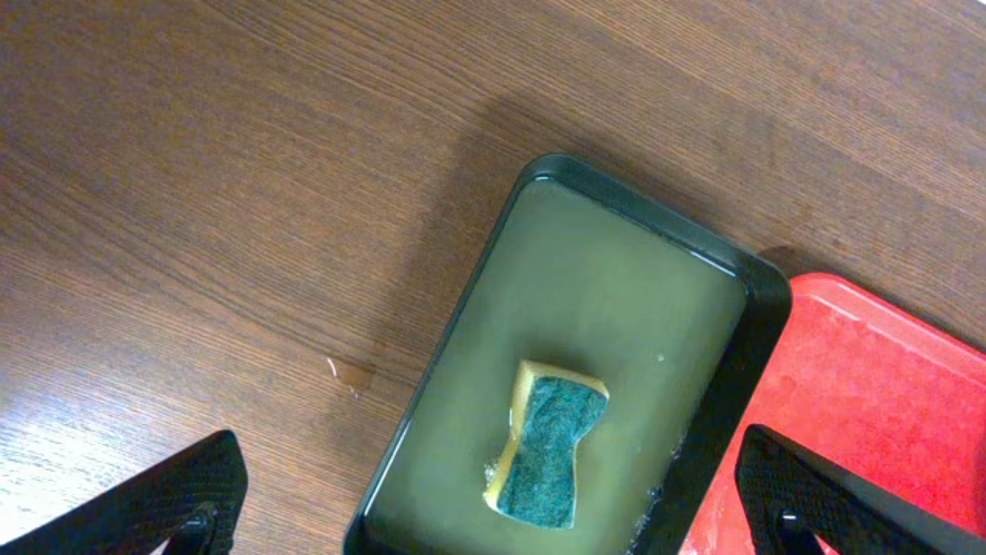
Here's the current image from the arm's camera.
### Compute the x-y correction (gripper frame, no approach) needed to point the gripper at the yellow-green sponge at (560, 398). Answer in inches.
Right 1.5 in, down 4.9 in

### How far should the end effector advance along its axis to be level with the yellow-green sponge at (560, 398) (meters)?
~0.168 m

